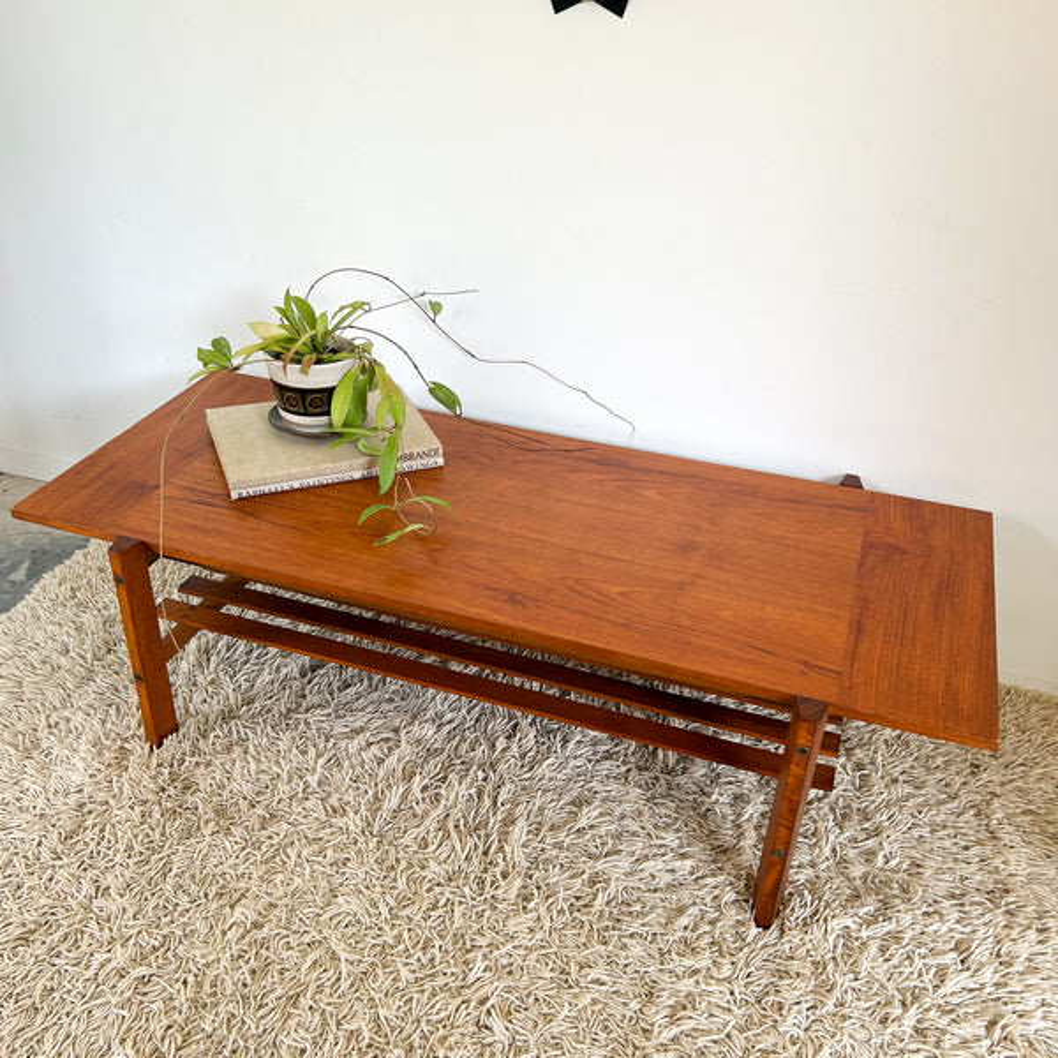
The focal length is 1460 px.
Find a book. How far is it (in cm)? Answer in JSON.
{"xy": [300, 454], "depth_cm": 214.3}
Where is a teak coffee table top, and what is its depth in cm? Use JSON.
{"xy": [570, 595], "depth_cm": 193.9}
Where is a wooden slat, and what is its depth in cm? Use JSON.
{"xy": [489, 692], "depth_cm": 208.5}
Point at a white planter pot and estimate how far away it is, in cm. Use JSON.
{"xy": [305, 392], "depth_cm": 212.3}
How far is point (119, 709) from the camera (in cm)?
220.7
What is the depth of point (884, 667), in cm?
184.1
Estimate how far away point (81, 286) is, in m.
2.53
